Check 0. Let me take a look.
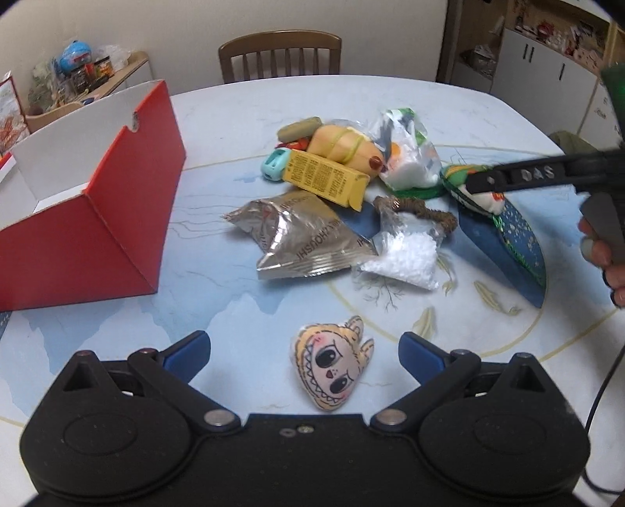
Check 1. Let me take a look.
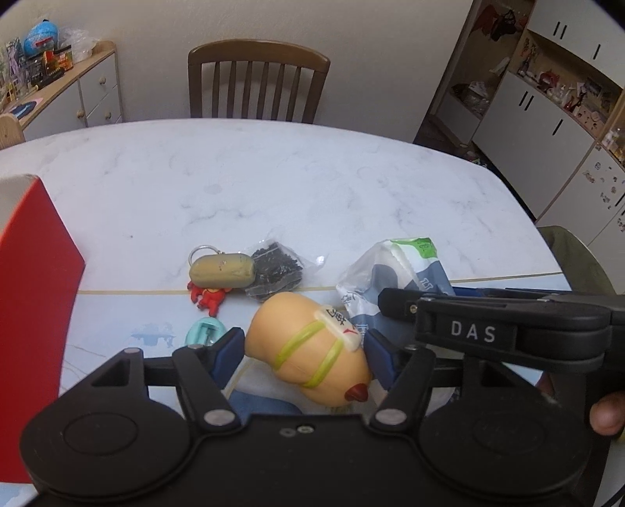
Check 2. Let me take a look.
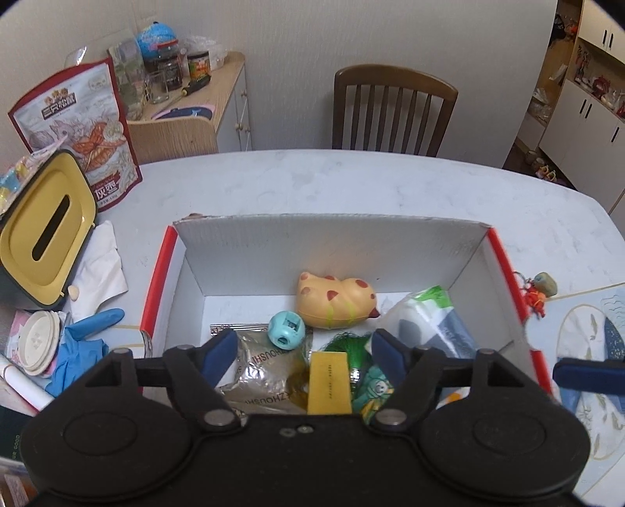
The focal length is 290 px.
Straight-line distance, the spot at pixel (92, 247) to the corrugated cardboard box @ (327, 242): 0.310 m.
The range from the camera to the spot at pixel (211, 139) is 0.429 m.
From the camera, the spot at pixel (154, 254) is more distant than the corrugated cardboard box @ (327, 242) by 0.081 m.
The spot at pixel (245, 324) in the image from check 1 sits 0.217 m from the camera.
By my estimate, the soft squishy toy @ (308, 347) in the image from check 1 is 0.129 m from the camera.
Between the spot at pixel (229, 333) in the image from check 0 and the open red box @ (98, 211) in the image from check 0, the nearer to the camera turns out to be the open red box @ (98, 211) in the image from check 0.
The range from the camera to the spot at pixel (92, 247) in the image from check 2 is 0.307 m.
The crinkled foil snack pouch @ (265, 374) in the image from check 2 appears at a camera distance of 0.198 m.
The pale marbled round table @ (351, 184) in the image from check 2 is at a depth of 0.399 m.
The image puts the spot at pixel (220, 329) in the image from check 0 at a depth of 0.193 m.
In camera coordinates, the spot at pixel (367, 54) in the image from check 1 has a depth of 0.820 m.
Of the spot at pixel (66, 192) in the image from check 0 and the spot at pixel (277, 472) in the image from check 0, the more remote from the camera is the spot at pixel (66, 192) in the image from check 0.
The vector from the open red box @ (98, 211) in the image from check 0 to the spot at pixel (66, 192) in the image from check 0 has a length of 0.286 m.
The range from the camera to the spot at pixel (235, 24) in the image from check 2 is 0.646 m.
